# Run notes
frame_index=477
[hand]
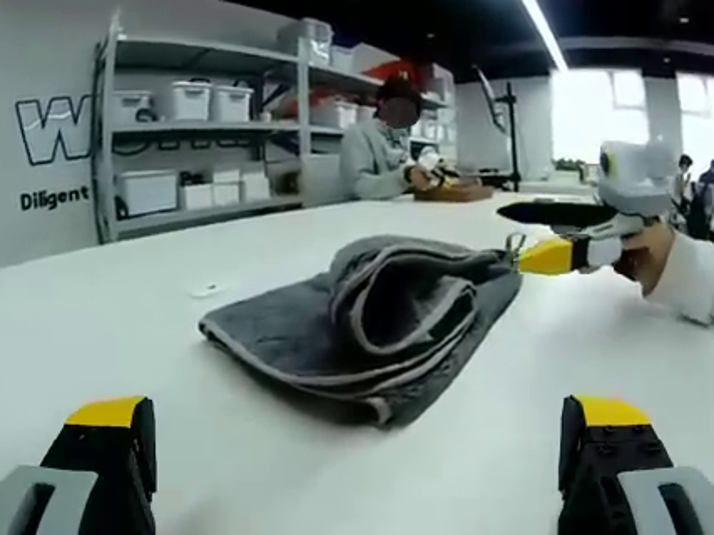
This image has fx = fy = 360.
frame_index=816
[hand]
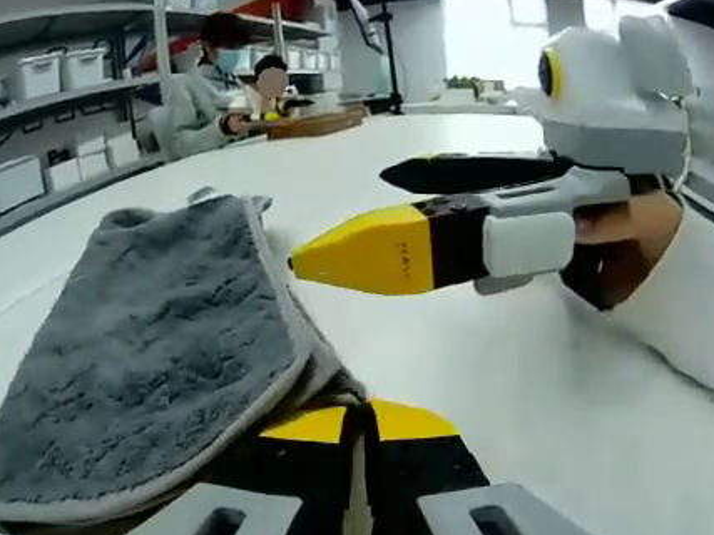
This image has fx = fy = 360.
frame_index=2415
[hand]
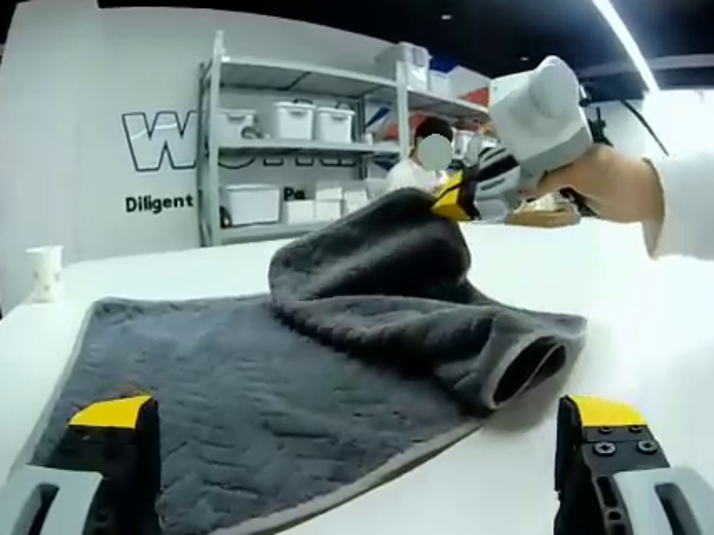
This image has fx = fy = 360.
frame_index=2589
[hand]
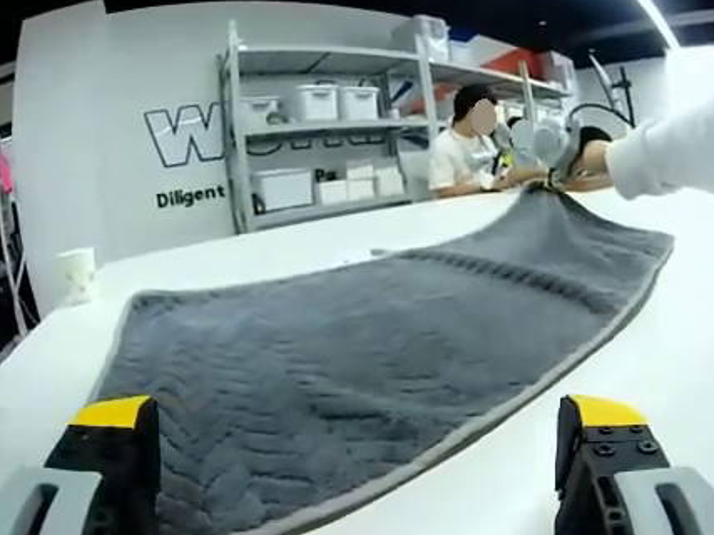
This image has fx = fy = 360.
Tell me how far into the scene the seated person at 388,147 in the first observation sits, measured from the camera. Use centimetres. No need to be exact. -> 171
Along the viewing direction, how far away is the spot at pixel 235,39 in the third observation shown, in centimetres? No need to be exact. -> 242
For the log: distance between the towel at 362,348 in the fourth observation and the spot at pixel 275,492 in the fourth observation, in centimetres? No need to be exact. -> 13
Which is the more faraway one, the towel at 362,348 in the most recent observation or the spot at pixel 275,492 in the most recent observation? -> towel at 362,348 in the most recent observation
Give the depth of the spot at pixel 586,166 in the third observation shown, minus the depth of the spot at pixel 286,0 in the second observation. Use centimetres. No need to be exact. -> -376
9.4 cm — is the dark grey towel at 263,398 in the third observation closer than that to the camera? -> No
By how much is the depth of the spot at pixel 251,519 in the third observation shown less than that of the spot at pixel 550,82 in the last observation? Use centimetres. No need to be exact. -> 406
